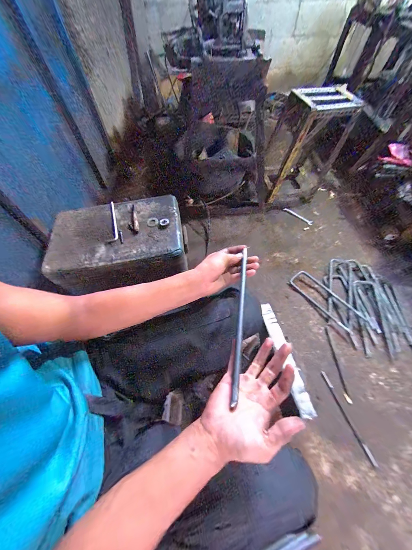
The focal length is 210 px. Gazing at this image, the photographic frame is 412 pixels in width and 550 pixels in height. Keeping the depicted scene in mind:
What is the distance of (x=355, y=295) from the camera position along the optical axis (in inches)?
39.42

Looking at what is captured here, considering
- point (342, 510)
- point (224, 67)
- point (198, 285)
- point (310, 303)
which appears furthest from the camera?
point (310, 303)

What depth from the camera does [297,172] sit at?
1301 mm

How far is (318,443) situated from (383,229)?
1150mm

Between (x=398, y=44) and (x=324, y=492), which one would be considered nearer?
(x=324, y=492)

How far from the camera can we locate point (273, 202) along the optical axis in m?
1.311

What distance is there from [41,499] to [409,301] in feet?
4.551

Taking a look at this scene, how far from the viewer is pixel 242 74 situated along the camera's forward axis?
81.8cm

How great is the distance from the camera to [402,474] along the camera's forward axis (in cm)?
69.4

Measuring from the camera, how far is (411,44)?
3.517ft

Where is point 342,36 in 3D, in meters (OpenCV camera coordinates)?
(0.988, -1.725, 1.483)

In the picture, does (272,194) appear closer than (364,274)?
No

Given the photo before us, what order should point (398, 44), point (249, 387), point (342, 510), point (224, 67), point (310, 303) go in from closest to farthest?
1. point (249, 387)
2. point (342, 510)
3. point (224, 67)
4. point (310, 303)
5. point (398, 44)

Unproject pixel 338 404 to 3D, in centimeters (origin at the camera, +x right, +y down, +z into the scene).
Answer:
(51.7, 50.5, 80.0)

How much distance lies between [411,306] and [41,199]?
1.554m

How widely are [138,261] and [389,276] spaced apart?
1.224 m

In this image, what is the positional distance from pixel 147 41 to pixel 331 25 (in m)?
1.540

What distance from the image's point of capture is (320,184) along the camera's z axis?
130.8 centimetres

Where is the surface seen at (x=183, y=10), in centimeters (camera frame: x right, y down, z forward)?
(-15.8, -187.2, 145.2)

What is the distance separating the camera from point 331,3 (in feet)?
5.188

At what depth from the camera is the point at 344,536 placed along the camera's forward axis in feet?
1.998

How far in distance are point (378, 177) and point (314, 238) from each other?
481 mm

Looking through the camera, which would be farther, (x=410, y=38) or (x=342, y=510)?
(x=410, y=38)
